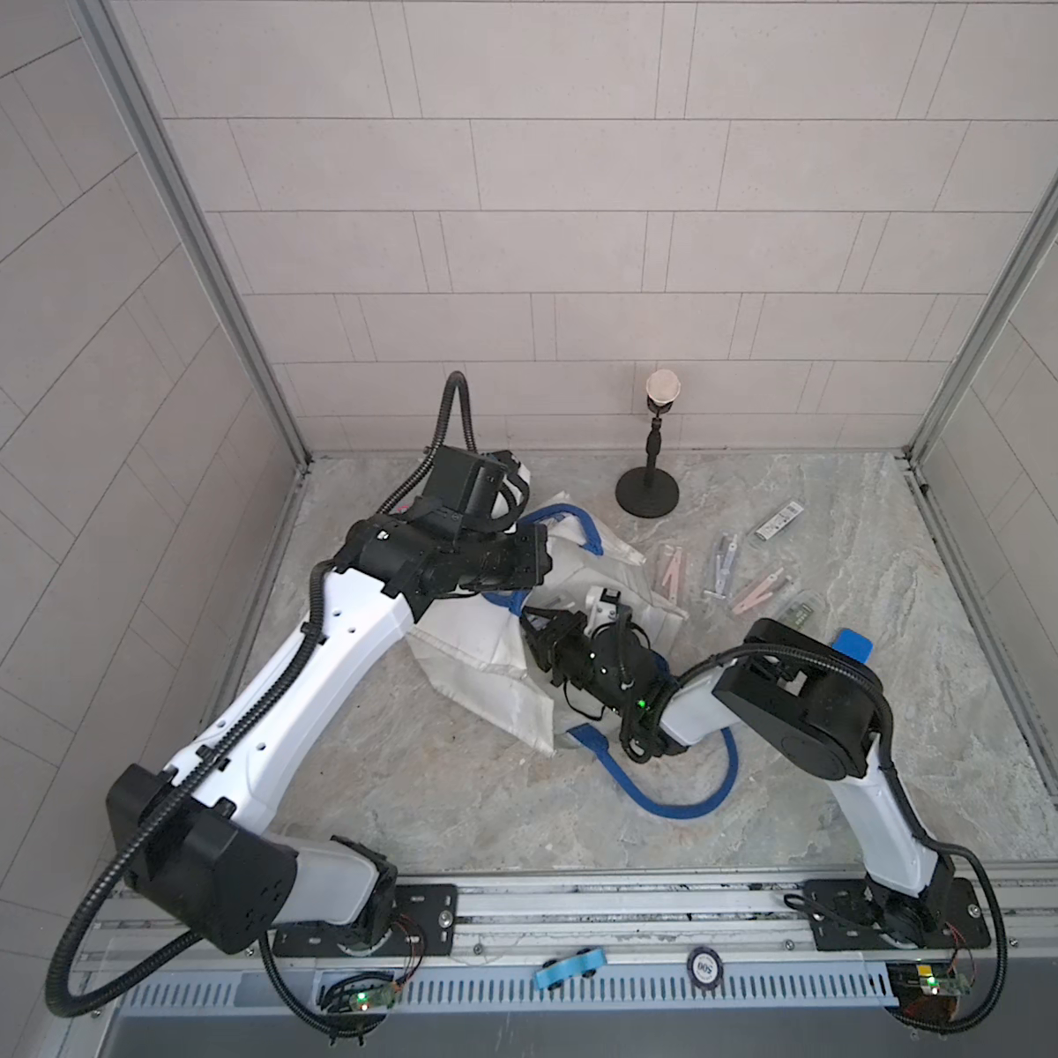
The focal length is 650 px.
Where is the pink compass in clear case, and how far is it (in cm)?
(755, 597), 101.6 cm
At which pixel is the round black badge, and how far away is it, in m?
(704, 964), 0.710 m
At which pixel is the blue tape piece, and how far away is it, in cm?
(592, 958), 70.0 cm
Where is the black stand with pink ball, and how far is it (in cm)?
(650, 490), 115.2 cm
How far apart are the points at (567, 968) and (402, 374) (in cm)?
89.5
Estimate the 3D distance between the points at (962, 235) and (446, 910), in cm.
113.1
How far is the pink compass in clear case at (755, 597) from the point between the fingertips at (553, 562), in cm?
40.5
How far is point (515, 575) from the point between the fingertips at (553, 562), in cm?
10.1
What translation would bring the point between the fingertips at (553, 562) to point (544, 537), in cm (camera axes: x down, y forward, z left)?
-3.3, -9.5, 0.5
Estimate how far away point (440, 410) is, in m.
0.58
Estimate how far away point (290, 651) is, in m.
0.46
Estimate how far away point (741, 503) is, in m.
1.16
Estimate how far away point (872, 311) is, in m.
1.03
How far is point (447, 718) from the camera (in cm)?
89.8
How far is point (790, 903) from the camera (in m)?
0.74
